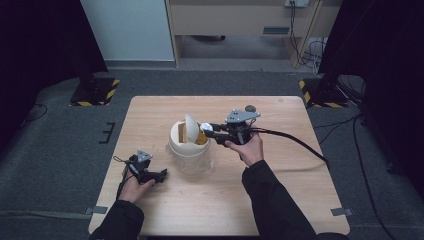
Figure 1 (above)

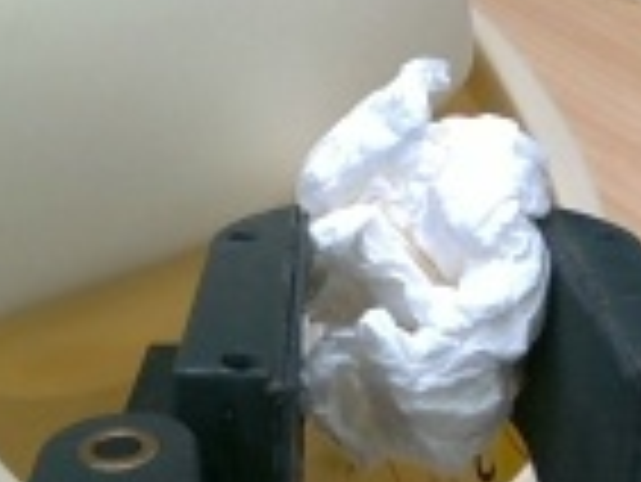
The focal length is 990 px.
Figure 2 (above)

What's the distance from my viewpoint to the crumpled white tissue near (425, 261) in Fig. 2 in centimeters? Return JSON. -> {"answer_cm": 9.7}
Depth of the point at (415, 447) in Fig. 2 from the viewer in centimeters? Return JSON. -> {"answer_cm": 9.6}
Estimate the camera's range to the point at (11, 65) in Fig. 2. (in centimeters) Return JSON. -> {"answer_cm": 11.3}
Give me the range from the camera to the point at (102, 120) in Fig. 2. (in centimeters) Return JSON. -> {"answer_cm": 11.7}
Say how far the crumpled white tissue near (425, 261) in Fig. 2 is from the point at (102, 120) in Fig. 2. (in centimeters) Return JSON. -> {"answer_cm": 4.4}
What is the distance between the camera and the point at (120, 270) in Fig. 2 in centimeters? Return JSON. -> {"answer_cm": 12.6}
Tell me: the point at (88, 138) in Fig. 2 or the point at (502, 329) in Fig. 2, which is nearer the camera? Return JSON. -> {"answer": "point at (502, 329) in Fig. 2"}
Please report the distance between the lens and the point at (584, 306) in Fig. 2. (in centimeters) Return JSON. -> {"answer_cm": 8.5}
